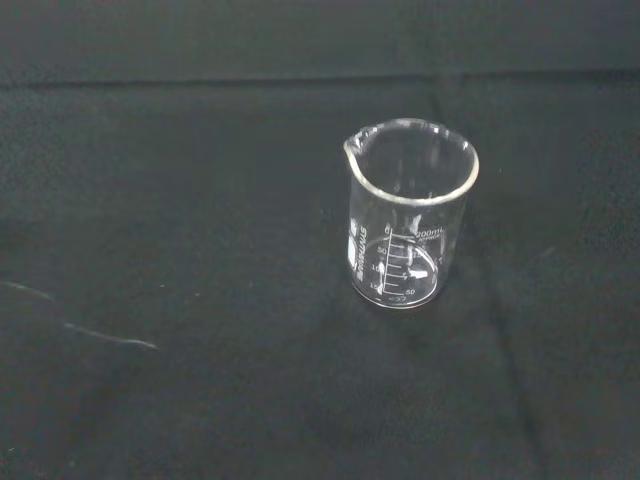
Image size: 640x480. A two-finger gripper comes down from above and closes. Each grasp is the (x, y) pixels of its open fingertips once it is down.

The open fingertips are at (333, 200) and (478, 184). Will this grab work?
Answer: Yes

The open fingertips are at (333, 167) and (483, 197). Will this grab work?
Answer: Yes

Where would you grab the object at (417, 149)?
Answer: [[325, 180], [485, 199]]

